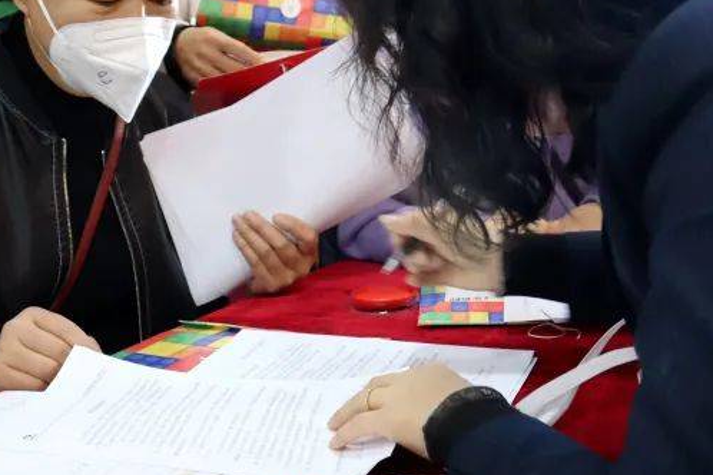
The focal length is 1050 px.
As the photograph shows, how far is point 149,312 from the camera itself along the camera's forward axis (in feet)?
4.67

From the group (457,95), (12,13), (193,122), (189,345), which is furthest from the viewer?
(12,13)

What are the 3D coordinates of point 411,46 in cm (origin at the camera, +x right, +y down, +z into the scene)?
(4, -14, 76)

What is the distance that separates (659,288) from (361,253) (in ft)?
3.39

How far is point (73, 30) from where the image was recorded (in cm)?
130

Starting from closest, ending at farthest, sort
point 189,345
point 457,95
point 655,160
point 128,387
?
point 655,160 < point 457,95 < point 128,387 < point 189,345

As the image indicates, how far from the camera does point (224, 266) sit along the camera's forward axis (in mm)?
1324

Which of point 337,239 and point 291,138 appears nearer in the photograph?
point 291,138

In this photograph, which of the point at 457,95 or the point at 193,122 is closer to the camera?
the point at 457,95

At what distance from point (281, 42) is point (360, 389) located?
0.81 m

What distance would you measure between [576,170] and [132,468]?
1.30 feet

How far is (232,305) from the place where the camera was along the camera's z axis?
1.32 meters

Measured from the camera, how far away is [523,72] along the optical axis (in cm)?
72

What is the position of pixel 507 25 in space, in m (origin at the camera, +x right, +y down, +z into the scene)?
(0.10, -0.14, 0.71)

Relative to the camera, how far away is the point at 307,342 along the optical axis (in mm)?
1069

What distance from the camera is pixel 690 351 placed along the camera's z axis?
0.52m

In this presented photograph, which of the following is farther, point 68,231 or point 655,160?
point 68,231

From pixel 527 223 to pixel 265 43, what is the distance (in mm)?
765

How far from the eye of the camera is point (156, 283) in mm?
1430

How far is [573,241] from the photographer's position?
1152 millimetres

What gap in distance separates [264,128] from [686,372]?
0.84 meters

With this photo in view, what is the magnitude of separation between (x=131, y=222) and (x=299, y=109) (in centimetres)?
30

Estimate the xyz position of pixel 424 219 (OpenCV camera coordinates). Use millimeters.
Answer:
(76, -19, 1193)
